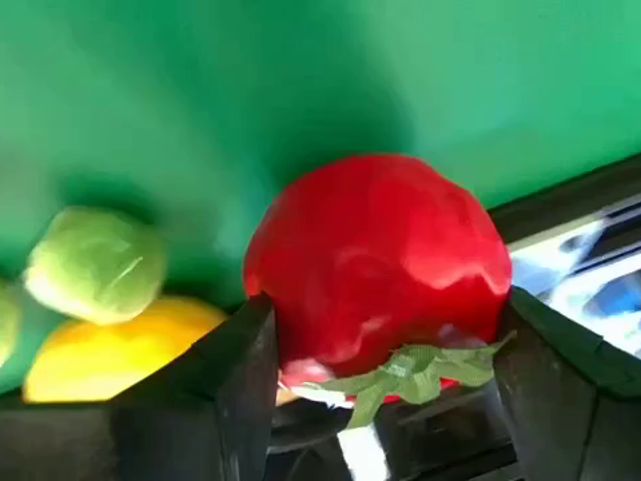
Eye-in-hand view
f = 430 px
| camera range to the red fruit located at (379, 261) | 8.8cm |
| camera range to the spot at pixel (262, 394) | 8.1cm |
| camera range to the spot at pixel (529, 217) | 16.8cm |
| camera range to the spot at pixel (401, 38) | 10.3cm |
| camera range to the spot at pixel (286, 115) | 11.2cm |
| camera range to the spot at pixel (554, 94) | 13.1cm |
